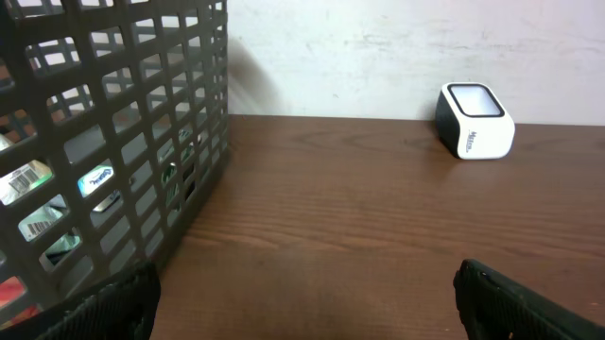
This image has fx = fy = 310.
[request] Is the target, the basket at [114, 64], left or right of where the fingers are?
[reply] I'm going with left.
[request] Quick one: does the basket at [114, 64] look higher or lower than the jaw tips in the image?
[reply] In the image, the basket at [114, 64] appears higher than the jaw tips.
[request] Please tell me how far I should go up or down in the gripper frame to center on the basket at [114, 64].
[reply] It's 5.0 centimeters up.
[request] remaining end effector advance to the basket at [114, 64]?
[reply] Approx. 11.2 centimeters.
